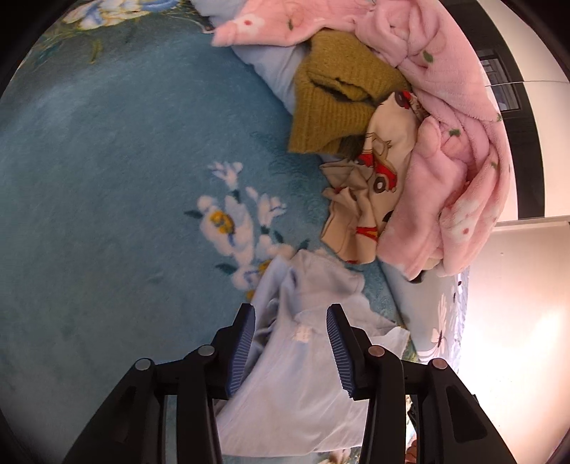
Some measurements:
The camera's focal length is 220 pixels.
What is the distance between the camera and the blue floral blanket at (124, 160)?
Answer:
13.0 cm
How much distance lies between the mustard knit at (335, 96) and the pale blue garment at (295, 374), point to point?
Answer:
30.2 cm
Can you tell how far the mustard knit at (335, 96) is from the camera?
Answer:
18.5 cm
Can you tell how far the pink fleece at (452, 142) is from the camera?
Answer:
16.3 cm
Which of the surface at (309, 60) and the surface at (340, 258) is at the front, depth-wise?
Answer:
the surface at (309, 60)
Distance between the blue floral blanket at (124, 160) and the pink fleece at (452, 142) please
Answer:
31.2 cm
